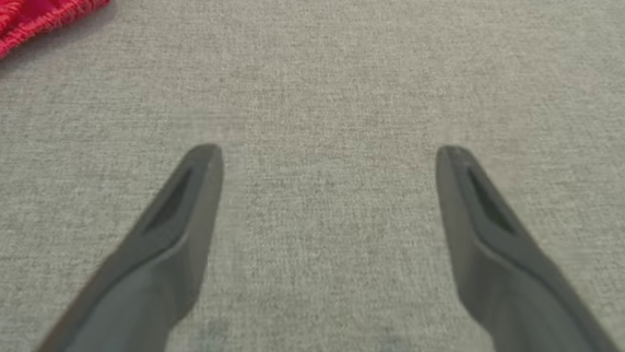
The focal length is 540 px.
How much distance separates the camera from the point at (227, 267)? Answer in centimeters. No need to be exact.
15 centimeters
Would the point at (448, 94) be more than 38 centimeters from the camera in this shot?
no
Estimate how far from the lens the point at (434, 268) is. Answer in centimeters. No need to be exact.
16 centimeters
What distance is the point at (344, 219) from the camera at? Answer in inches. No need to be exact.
7 inches
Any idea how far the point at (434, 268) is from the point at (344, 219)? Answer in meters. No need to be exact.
0.03 meters
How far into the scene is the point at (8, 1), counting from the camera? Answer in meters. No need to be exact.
0.19 meters
